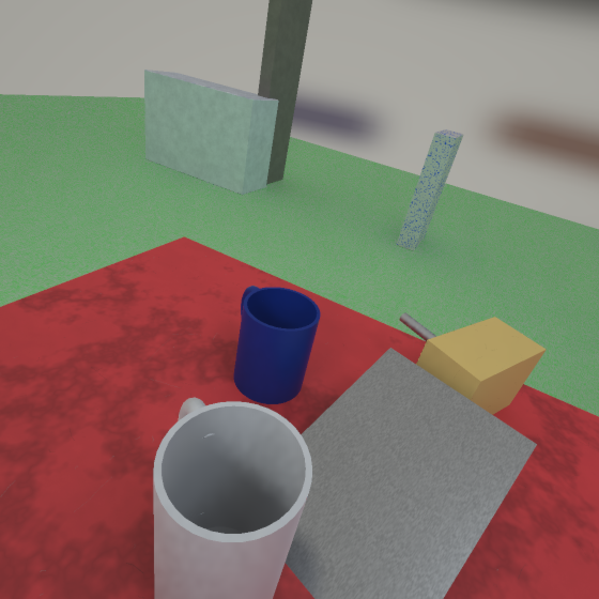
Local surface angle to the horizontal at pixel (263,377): 90 degrees
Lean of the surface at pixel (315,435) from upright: 71 degrees
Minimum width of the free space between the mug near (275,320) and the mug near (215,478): 9.1 centimetres
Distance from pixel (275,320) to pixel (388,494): 17.8 centimetres
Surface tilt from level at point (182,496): 90 degrees
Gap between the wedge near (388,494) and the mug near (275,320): 4.2 centimetres
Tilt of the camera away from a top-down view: 59 degrees
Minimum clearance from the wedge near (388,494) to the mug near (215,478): 0.5 centimetres
